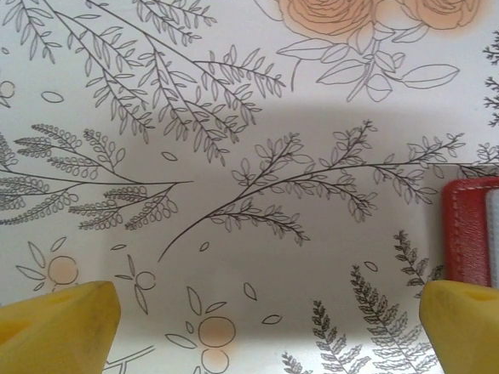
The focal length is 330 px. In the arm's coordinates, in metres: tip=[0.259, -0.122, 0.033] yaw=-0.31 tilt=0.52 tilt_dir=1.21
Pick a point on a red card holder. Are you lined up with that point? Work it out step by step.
Red card holder: at (464, 195)
Spot straight below the gripper: (279, 276)
Gap right in the picture ≈ 0.063 m
Gap up in the picture ≈ 0.026 m
Picture right, in the arm's axes = (cos(yaw), sin(yaw)) = (cos(-0.31), sin(-0.31)) = (0.952, -0.305)
Picture up, in the arm's axes = (-sin(yaw), cos(yaw)) = (0.305, 0.952)
Move = gap right * picture right + gap up * picture up = 0.063 * (0.952, -0.305) + 0.026 * (0.305, 0.952) = (0.068, 0.006) m
New position = tip + move = (0.259, -0.122) + (0.068, 0.006) = (0.327, -0.116) m
Length of the move = sqrt(0.068^2 + 0.006^2) = 0.068 m
Lined up (within 0.02 m)? 0.068 >= 0.02, so no
